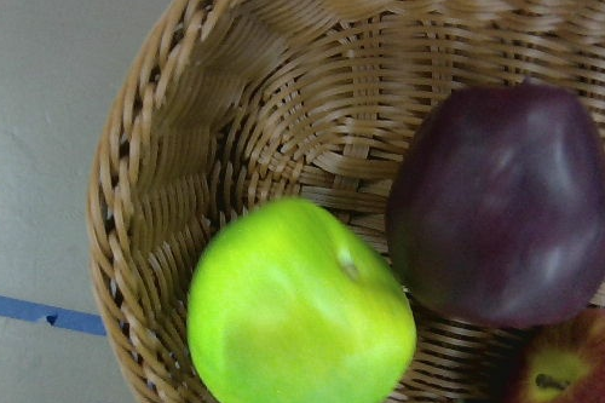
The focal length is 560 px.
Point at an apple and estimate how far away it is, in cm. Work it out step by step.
Location: (301, 327)
Endpoints: (205, 249), (384, 400)
Span in pixels = sqrt((384 - 205)**2 + (400 - 249)**2) = 234 px
True span ~ 8.4 cm
Distance = focal length * true span / span in pixels = 560 * 8.4 / 234 = 20.1 cm
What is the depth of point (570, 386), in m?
0.209
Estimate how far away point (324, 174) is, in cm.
24.6
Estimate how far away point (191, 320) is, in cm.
20.9
